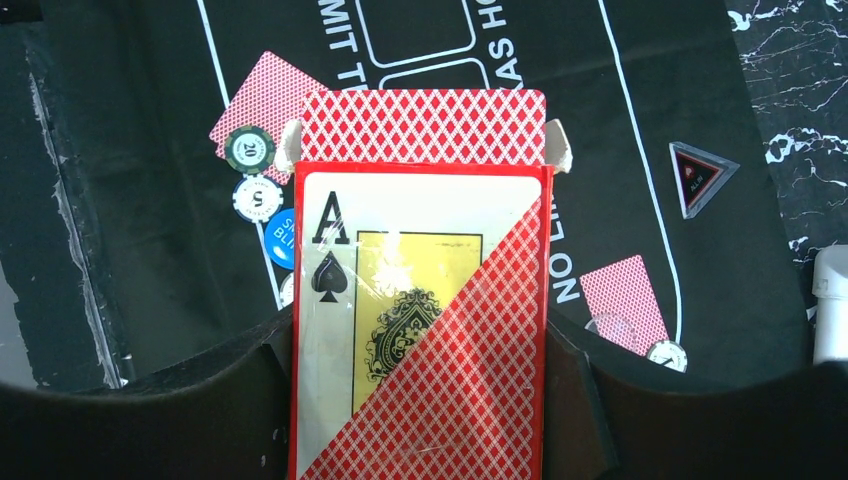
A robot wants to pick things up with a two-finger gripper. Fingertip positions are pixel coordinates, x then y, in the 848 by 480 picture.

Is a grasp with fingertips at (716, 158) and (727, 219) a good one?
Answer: No

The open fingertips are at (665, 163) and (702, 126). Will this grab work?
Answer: No

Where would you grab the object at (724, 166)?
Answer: [[700, 143], [715, 203]]

